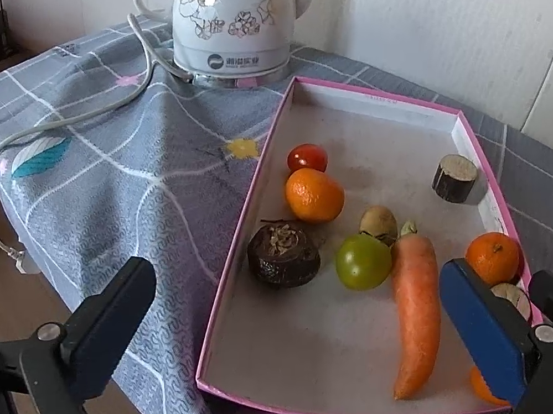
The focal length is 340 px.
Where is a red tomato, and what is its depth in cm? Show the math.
Pixel: (306, 154)
Endpoints: (287, 157), (327, 157)
Size in pixels = 327 - 287 = 40 px
Physical size: about 3.1 cm
Depth = focal length * physical size / size in pixels = 340 * 3.1 / 40 = 26.4 cm
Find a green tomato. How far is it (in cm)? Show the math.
Pixel: (362, 256)
Endpoints: (350, 288), (375, 238)
Size in pixels = sqrt((375 - 350)^2 + (288 - 238)^2) = 56 px
Physical size: about 3.3 cm
Depth = focal length * physical size / size in pixels = 340 * 3.3 / 56 = 20.0 cm
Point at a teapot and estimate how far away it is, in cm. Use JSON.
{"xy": [239, 2], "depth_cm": 32.6}
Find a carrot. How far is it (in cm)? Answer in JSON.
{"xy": [414, 269], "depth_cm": 18.2}
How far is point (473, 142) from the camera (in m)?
0.30
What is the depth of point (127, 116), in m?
0.32
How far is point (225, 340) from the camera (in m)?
0.16
